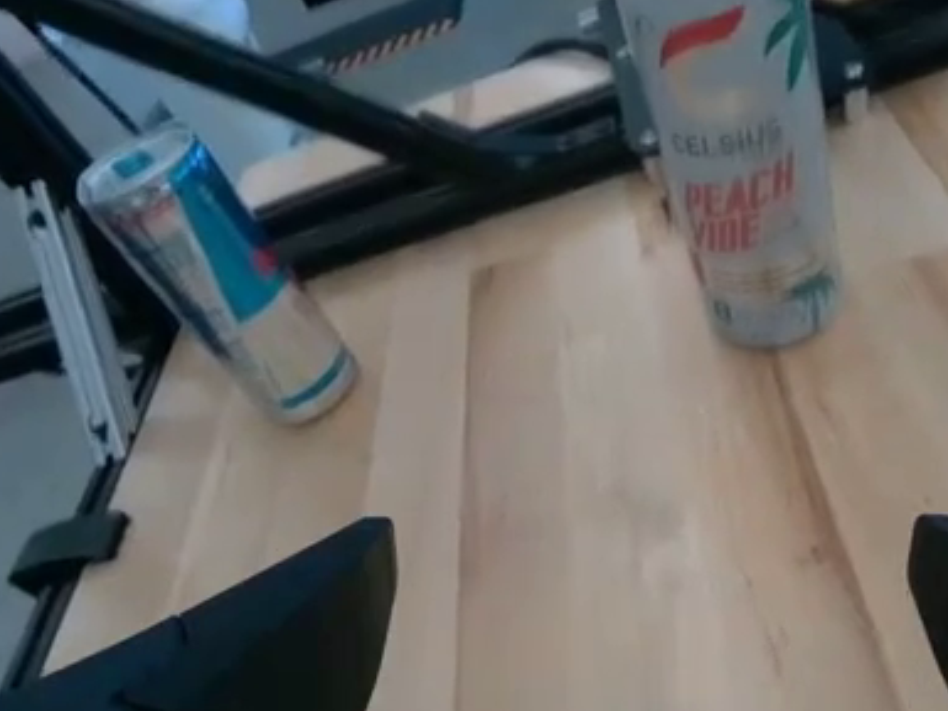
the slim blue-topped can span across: 0.049 m
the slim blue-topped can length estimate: 0.138 m
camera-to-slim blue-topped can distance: 0.303 m
